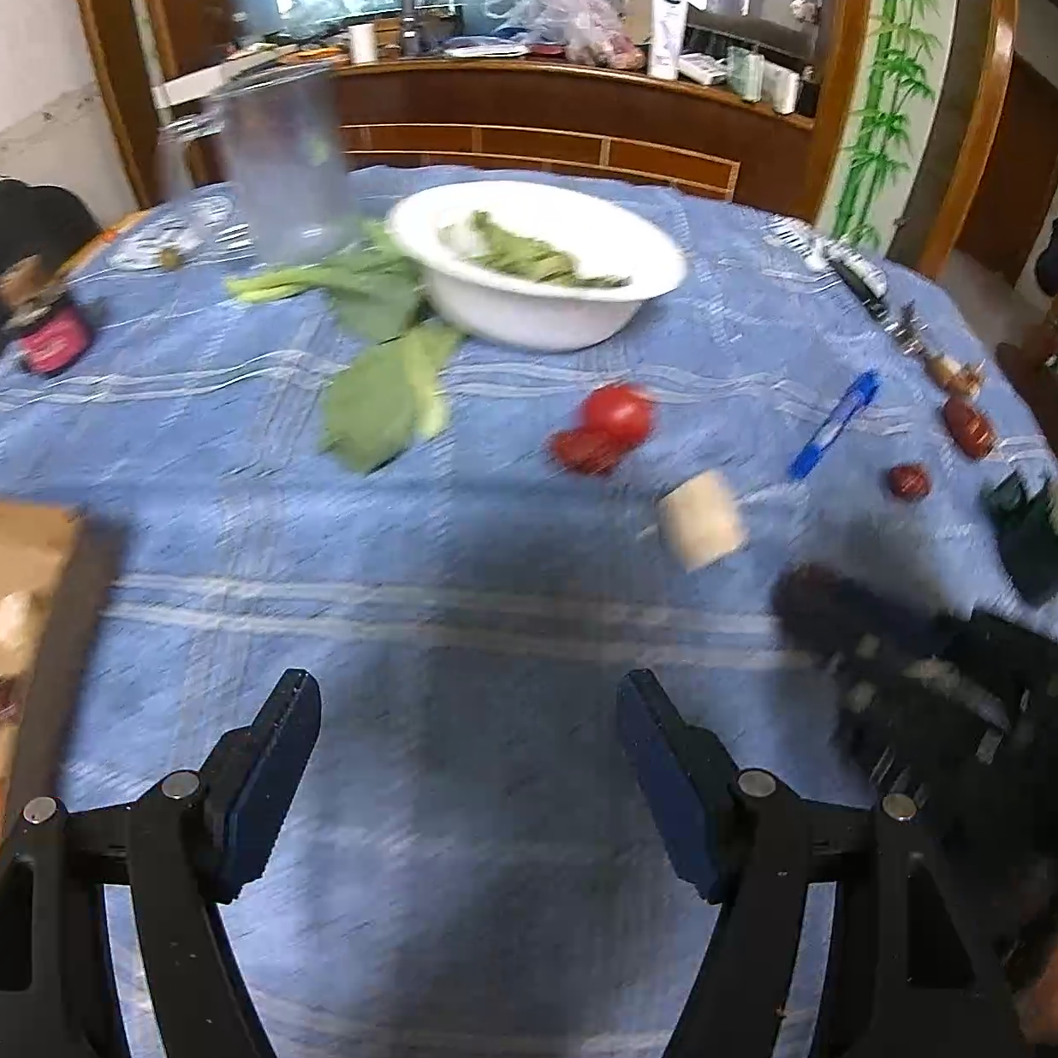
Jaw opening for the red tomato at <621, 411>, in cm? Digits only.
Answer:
3.0
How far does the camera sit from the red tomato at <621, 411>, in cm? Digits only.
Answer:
21.1
